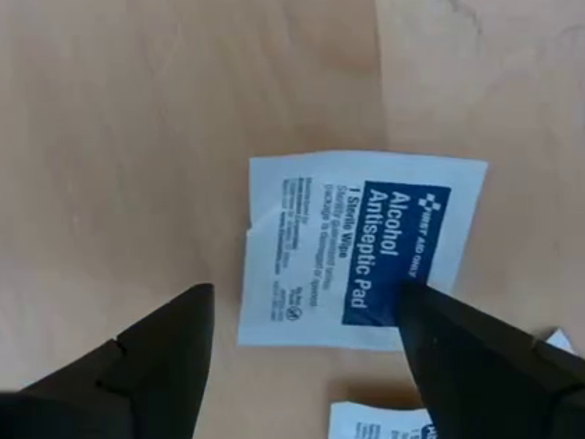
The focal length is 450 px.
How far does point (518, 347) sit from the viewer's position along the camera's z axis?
0.072 metres

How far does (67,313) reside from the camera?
10.2 centimetres

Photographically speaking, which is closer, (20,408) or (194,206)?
(20,408)

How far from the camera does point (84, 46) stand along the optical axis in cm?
8.2

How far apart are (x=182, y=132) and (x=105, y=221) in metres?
0.026

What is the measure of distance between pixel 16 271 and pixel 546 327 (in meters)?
0.119

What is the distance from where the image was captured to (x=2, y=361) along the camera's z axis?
0.351 feet

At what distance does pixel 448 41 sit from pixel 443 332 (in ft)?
0.172

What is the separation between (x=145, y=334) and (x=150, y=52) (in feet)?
0.168

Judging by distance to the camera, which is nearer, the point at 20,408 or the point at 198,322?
the point at 20,408

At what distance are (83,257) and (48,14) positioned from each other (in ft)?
0.162

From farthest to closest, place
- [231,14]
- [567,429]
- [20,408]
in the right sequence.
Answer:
[231,14], [567,429], [20,408]

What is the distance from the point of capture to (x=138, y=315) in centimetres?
10.3

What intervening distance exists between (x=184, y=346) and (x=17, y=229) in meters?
0.049

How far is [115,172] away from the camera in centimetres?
9.1

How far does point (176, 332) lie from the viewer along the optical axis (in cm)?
7.5

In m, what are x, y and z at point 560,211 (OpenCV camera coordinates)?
(0.053, -0.001, 0.093)

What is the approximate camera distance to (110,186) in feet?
0.301

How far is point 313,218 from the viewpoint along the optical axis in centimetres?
9.4

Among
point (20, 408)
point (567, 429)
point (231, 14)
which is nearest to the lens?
point (20, 408)

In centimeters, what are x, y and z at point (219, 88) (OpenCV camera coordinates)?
(-1.4, -2.5, 8.5)

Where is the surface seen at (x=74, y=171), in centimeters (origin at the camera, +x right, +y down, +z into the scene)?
(-4.5, -1.0, 9.1)
